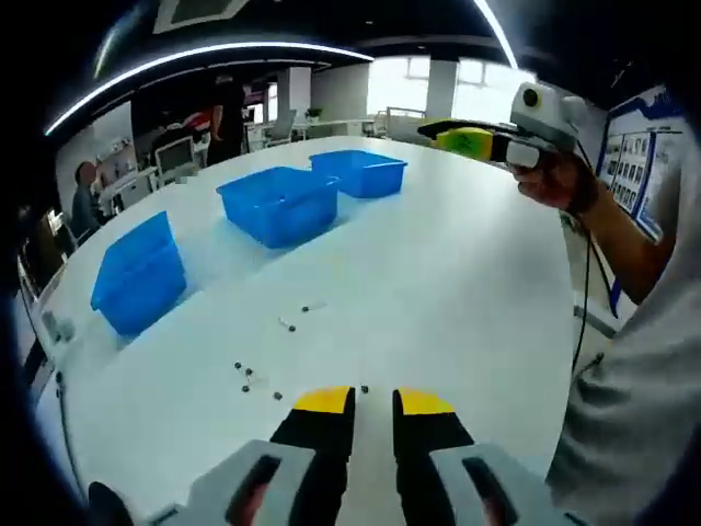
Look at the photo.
For my depth test, please say which of the spot at pixel (326, 310) and the white table near (460, 274) is the farther object. the white table near (460, 274)
Work out how far the white table near (460, 274) is from the spot at pixel (487, 362). (in centimeters) 10.2 cm
Can you tell how far the spot at pixel (487, 362) is from the camera in centimeters? 15.1 cm
Give the 3D distance separating the spot at pixel (326, 310) and the spot at pixel (354, 195). (in centimeters) 24.7 cm
Depth reading at the spot at pixel (388, 176) in centimeters? 36.7 cm
which is deeper the spot at pixel (515, 114) or the spot at pixel (342, 219) the spot at pixel (342, 219)
For this image, is the spot at pixel (405, 281) less than 10 cm away from the camera? Answer yes or no. no
Estimate the real-world distance between the spot at pixel (405, 281) and the spot at pixel (388, 176). (in centimeters) 23.7 cm
